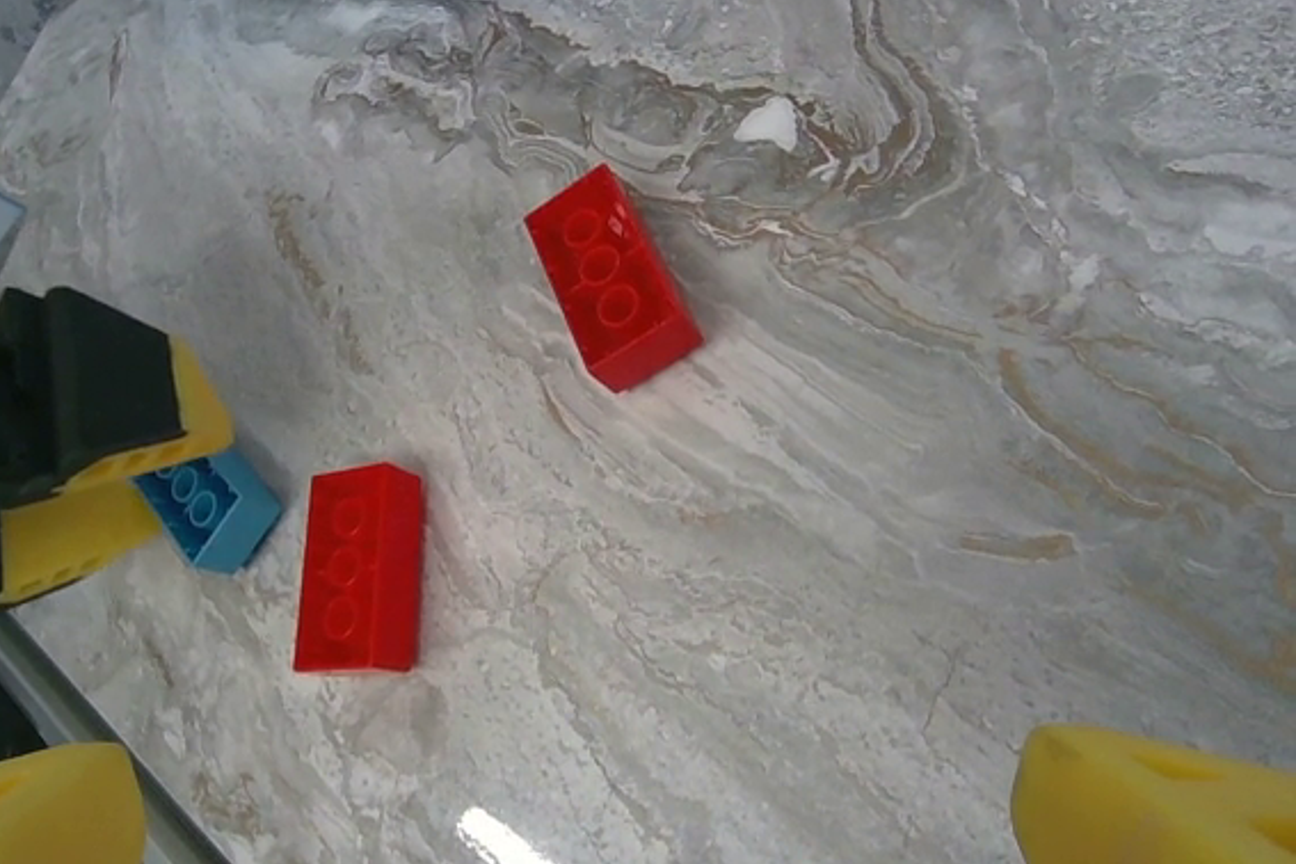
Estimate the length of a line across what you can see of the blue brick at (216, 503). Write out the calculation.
True size ≈ 3.8 cm
Edges: (169, 535), (257, 477)
Size in the image = √((257 - 169)² + (535 - 477)²) = 105 px
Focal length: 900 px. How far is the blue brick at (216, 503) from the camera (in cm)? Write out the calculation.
Distance from the camera = focal length × true size / size in the image = 900 × 3.8 / 105 = 32.6 cm
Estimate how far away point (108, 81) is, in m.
0.502
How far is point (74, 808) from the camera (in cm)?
8.2
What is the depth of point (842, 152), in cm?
26.4
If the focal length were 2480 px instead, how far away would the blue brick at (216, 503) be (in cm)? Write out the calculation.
Distance from the camera = focal length × true size / size in the image = 2480 × 3.8 / 105 = 89.8 cm
